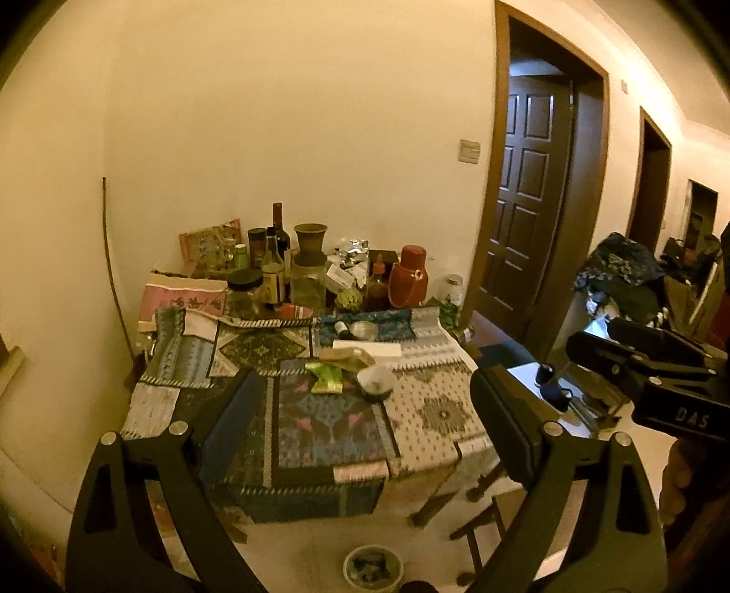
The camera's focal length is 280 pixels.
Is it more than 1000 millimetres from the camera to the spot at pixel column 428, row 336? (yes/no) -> no
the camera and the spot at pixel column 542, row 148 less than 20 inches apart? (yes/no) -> no
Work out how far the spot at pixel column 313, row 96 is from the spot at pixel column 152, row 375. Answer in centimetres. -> About 90.2 centimetres.
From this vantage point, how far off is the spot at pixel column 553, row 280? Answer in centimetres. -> Estimated at 153.6 centimetres.
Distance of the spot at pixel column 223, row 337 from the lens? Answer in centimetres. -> Looks like 61.0 centimetres.
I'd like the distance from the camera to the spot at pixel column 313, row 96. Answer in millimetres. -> Looks like 720 millimetres.
